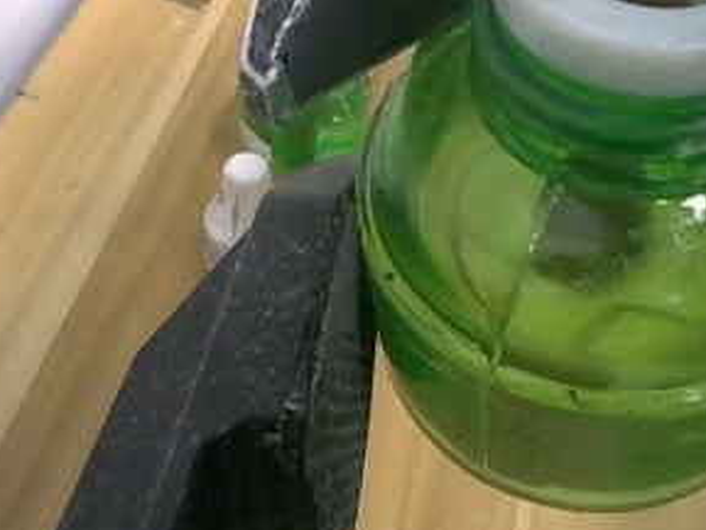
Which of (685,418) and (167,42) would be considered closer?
(685,418)

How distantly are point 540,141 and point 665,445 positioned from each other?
1.11 inches

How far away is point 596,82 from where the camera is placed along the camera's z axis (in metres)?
0.059

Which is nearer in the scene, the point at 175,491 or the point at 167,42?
the point at 175,491

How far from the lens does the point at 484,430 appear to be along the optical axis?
0.080 meters

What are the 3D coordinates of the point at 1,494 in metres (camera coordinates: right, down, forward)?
(-0.086, 0.056, 0.266)

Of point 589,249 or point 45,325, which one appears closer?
point 589,249

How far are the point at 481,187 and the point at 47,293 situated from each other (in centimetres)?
24.9

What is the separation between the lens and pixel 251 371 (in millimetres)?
68

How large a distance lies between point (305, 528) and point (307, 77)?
0.105 ft

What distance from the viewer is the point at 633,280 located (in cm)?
6.8

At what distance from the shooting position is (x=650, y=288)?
0.068m

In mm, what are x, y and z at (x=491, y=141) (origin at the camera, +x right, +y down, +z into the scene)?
(10, -9, 68)

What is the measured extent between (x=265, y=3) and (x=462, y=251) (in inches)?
0.91

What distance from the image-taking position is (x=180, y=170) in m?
0.328

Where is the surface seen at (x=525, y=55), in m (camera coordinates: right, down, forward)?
(0.011, -0.014, 0.062)

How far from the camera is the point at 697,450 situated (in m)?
0.077

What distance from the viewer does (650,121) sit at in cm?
6.0

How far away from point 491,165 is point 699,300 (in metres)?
0.018

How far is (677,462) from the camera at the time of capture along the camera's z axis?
0.078 m
